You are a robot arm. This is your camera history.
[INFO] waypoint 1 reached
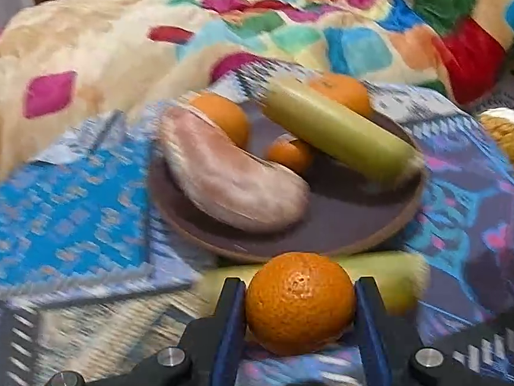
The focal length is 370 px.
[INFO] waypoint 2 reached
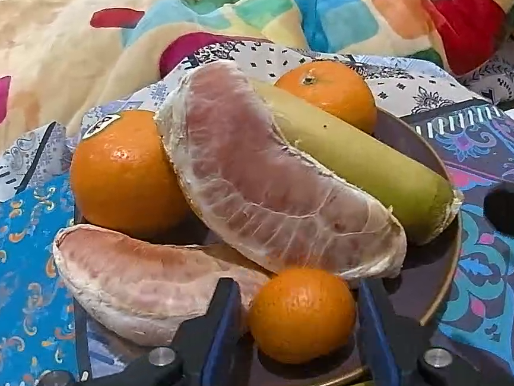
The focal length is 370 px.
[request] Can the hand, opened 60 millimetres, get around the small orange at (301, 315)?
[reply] Yes.
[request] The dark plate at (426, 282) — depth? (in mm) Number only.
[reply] 143
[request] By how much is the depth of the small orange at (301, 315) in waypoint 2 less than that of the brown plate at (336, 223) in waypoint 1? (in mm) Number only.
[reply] 121
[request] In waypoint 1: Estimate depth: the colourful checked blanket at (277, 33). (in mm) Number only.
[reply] 596
